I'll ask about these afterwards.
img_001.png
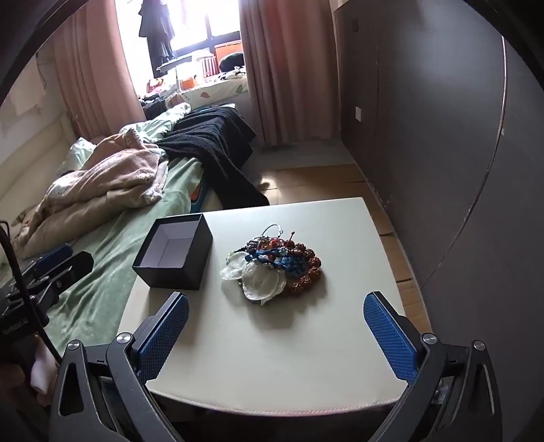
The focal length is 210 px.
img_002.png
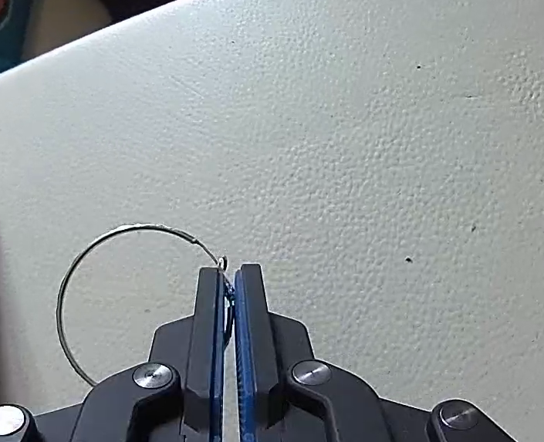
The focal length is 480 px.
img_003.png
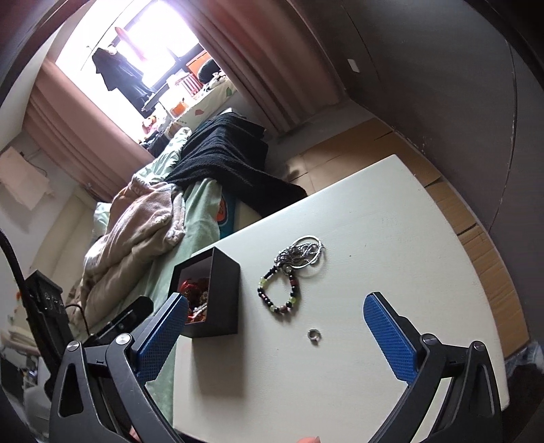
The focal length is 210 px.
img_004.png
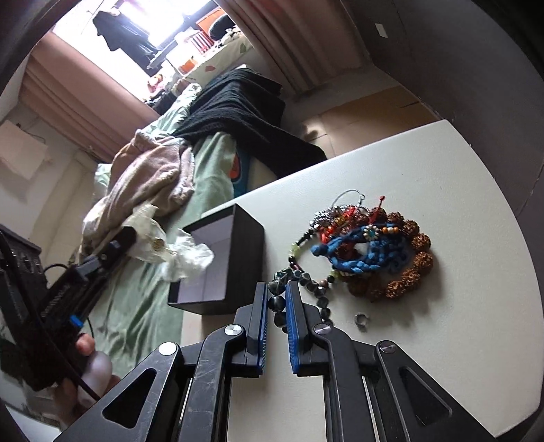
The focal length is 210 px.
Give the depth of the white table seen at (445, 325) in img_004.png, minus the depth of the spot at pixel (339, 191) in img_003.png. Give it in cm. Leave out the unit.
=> -18.0
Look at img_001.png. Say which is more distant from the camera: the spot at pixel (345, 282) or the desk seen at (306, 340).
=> spot at pixel (345, 282)
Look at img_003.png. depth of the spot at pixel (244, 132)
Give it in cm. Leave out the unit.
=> 104.2
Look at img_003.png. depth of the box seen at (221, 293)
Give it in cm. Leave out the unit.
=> 26.1
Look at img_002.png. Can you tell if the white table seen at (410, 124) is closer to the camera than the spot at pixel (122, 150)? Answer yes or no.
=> yes
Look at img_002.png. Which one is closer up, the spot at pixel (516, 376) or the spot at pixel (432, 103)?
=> spot at pixel (516, 376)
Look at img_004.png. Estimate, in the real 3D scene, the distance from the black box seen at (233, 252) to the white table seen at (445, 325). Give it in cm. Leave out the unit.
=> 20.8
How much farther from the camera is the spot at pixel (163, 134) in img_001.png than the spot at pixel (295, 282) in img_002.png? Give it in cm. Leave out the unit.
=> 78.4
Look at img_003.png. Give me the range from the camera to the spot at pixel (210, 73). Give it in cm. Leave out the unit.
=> 123.7
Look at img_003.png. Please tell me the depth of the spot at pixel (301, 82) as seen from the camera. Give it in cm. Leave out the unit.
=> 116.7
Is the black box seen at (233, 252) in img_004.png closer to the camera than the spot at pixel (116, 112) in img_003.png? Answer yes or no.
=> yes
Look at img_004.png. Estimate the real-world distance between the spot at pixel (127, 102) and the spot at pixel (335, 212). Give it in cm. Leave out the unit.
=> 189.8
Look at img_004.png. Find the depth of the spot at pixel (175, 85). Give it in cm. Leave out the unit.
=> 132.1
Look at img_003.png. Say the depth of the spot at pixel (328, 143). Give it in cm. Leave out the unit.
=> 114.4
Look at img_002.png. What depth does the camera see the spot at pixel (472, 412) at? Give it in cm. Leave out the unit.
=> 7.2
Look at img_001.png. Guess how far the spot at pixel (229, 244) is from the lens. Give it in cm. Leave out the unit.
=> 35.6
